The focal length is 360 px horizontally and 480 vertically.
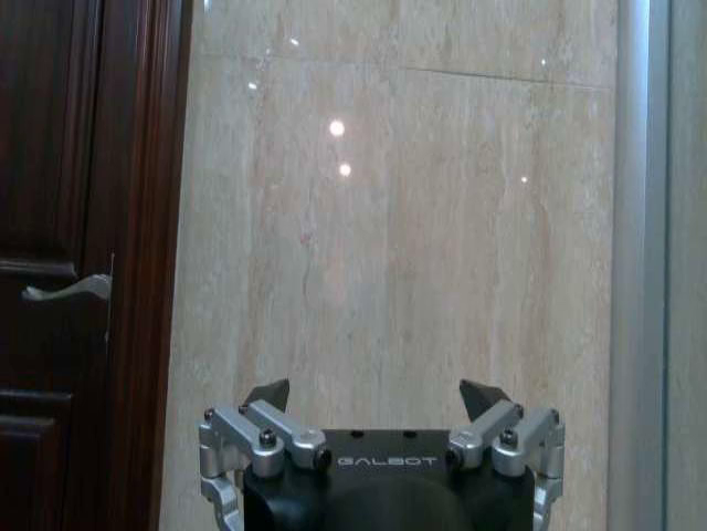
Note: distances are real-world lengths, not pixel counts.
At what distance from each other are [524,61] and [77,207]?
61.1 centimetres

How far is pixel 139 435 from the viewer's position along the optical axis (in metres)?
0.373

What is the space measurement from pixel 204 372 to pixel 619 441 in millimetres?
454

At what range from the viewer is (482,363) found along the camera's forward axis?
0.401 m

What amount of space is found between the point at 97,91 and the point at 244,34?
0.260 meters

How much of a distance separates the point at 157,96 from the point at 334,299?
0.261m

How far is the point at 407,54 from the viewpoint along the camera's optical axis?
0.418 metres

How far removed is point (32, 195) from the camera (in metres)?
0.505

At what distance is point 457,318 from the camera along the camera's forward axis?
1.321 feet

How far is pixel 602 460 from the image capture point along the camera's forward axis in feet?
1.296

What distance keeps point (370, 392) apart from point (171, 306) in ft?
0.762

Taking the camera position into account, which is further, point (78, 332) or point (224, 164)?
point (78, 332)

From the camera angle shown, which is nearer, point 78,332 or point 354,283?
point 354,283

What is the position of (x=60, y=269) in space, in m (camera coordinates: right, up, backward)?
(-0.420, -0.001, -0.498)

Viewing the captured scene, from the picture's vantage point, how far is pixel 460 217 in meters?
0.408

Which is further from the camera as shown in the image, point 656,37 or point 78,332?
point 78,332

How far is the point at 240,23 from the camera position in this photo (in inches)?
16.53

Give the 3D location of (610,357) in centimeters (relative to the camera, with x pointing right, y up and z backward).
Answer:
(28.4, -7.5, -40.1)

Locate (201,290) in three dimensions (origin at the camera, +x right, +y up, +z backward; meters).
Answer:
(-0.178, -0.018, -0.404)

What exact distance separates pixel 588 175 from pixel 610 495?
0.265 metres

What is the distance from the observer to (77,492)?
48.5cm
